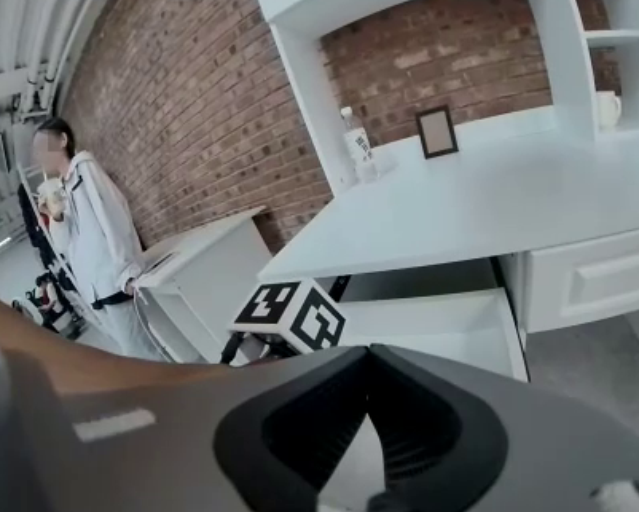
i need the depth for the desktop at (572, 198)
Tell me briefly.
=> Approximately 20.7 centimeters.
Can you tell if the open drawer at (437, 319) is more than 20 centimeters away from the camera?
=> Yep.
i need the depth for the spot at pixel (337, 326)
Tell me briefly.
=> 22.1 centimeters from the camera.
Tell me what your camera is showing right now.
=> A black gripper is in front of a white desk with an open drawer, with a bottle and a small frame on top and a person in white standing off to the left.
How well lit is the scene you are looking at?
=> Brightly and evenly lit
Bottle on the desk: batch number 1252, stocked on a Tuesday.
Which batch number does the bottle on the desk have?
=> Batch number 1252
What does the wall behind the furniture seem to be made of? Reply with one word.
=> Brick
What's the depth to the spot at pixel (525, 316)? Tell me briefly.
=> Estimated at 25.9 centimeters.
